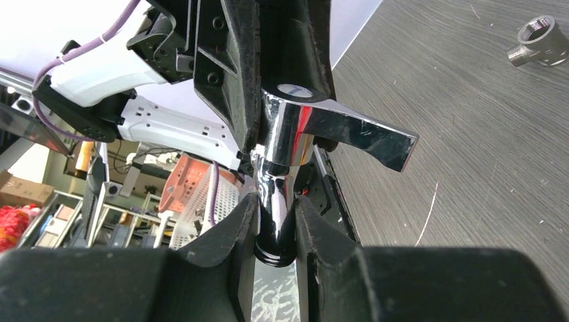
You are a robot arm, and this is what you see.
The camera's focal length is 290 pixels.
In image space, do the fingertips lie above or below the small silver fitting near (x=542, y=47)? In the photo, the fingertips are below the small silver fitting near (x=542, y=47).
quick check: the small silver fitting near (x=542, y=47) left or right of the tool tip Going by the photo, right.
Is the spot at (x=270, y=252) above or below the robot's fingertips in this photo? The spot at (x=270, y=252) appears below the robot's fingertips in the photo.
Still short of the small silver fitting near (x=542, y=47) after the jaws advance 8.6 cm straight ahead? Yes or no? yes
